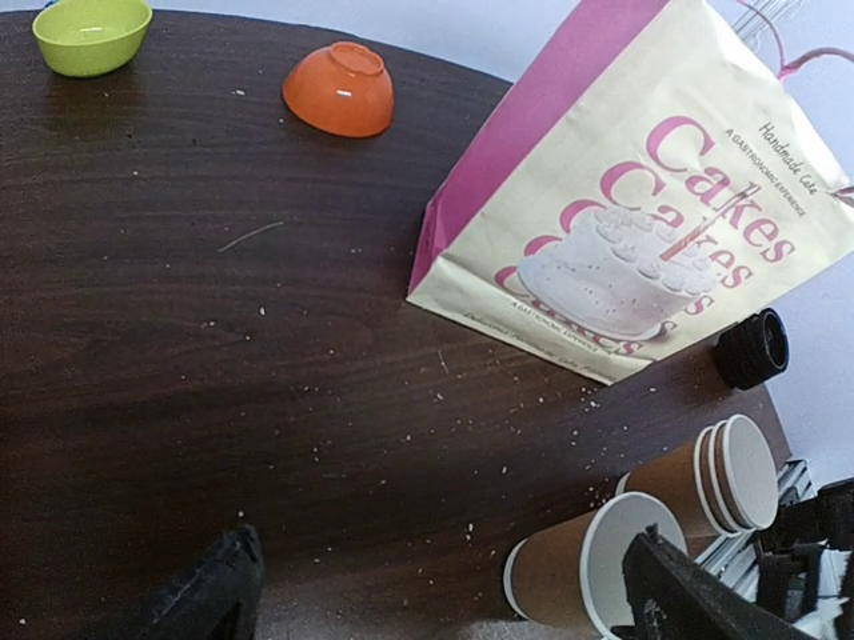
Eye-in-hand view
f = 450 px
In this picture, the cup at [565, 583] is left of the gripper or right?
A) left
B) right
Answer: B) right
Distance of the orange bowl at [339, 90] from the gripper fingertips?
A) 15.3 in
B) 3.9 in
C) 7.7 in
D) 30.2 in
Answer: A) 15.3 in
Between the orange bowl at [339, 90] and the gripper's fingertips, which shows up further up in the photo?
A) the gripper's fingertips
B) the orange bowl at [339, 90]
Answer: B) the orange bowl at [339, 90]
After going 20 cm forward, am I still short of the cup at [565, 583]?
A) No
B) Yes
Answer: A) No
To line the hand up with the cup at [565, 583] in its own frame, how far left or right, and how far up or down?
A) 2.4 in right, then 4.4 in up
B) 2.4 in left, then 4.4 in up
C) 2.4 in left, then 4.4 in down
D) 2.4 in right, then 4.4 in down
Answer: D) 2.4 in right, then 4.4 in down
